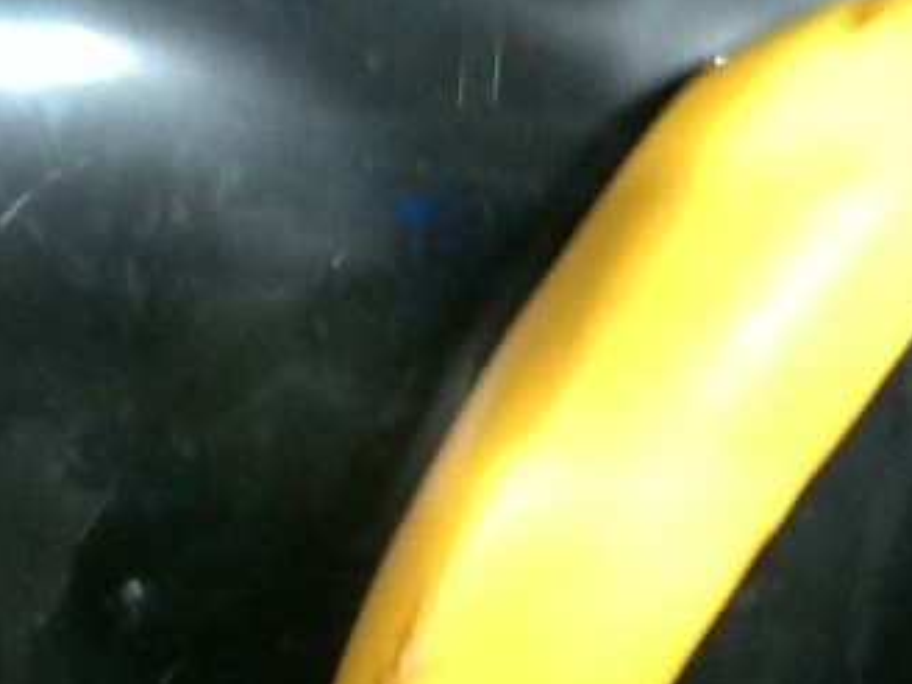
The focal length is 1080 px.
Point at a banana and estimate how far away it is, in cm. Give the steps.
Location: (618, 576)
Endpoints: (445, 437), (741, 580)
Span in the image = sqrt((741 - 445)^2 + (580 - 437)^2) = 329 px
Real span: about 3.6 cm
Depth = focal length * real span / span in the image = 1080 * 3.6 / 329 = 11.8 cm
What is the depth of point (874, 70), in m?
0.11
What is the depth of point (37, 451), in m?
0.15
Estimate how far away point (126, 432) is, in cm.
14.9
